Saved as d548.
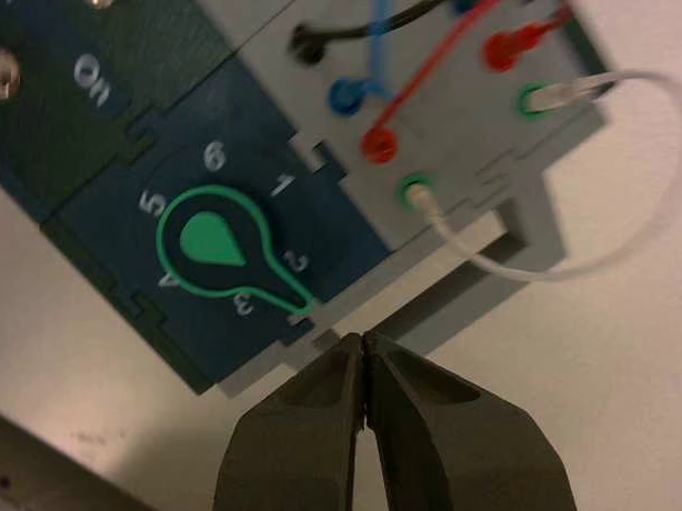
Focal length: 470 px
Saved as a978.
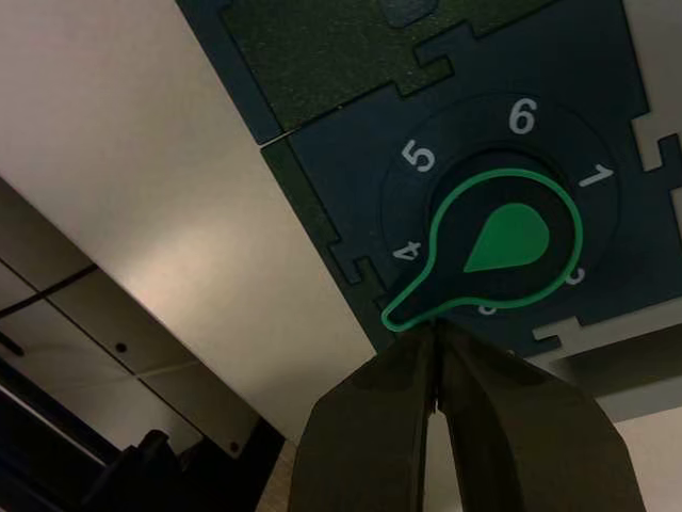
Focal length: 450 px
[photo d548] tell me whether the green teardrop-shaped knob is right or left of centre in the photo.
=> left
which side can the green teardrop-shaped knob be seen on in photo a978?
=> right
